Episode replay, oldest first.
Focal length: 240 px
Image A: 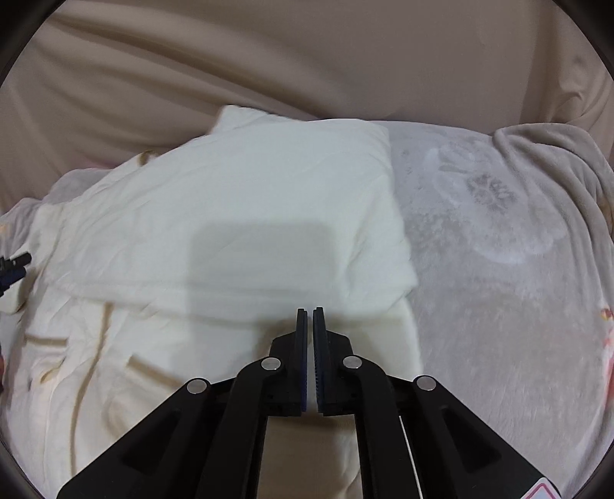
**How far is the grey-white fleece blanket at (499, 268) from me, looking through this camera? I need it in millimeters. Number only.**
144

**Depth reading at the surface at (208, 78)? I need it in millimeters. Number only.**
199

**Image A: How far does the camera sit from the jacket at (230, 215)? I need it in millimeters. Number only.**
156

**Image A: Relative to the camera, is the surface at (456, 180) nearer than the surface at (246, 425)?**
no

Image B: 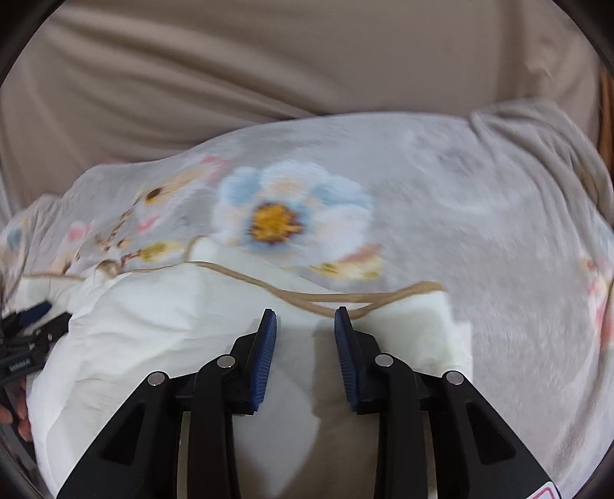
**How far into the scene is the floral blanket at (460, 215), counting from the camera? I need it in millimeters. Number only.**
203

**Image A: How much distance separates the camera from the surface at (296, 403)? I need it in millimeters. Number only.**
65

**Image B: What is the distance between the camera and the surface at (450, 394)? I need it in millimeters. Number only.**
57

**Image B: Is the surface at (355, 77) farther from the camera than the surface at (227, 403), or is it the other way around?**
surface at (355, 77)

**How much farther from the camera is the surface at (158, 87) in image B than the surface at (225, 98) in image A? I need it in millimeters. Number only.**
40

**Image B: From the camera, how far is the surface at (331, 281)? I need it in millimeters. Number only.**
182

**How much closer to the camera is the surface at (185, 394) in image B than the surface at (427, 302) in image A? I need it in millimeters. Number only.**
77

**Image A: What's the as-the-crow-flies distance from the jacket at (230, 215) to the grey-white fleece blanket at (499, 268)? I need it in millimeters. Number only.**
209

